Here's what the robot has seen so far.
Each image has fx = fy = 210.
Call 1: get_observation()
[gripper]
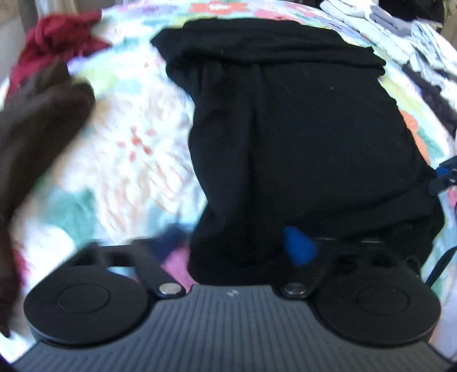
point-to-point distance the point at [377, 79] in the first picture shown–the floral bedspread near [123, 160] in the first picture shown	447 millimeters
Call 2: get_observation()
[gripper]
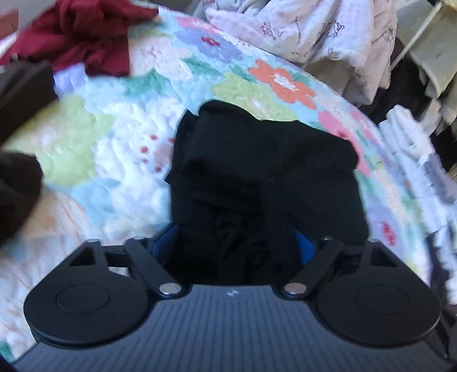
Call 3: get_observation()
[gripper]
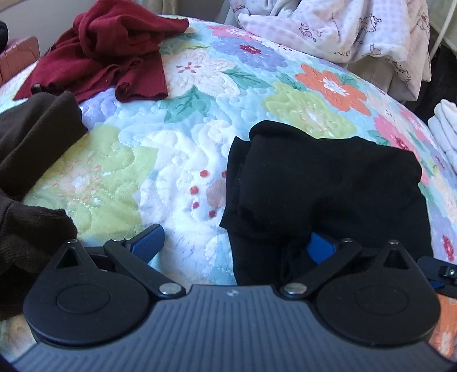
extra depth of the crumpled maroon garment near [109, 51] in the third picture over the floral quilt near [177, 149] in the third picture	30 millimeters
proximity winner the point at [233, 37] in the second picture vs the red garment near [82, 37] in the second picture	the red garment near [82, 37] in the second picture
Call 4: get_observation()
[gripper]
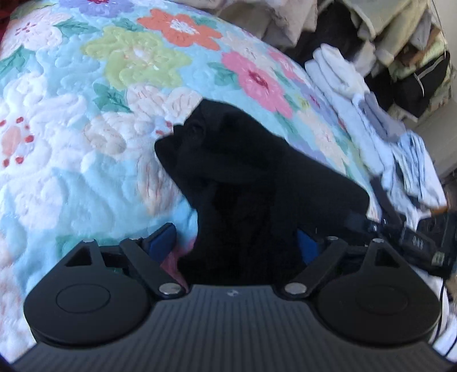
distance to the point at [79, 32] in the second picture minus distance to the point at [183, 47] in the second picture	-134 millimeters
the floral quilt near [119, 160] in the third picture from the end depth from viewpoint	157 millimeters
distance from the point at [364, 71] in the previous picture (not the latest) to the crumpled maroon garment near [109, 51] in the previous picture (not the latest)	887 millimeters
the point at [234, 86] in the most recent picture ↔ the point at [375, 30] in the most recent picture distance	924 millimeters
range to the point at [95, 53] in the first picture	263 millimeters
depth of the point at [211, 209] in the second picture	153 millimeters
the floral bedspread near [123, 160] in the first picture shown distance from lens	160 millimeters
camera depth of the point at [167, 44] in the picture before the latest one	324 millimeters
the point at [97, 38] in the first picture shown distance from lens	296 millimeters
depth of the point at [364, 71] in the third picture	671 millimeters
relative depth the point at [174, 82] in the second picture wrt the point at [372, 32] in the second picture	-215 millimeters
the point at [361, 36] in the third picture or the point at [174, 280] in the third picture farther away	the point at [361, 36] in the third picture
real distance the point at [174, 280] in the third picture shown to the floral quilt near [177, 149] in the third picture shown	108 millimeters
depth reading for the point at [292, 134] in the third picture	180 millimeters
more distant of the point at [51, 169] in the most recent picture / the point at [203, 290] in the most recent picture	the point at [51, 169] in the most recent picture
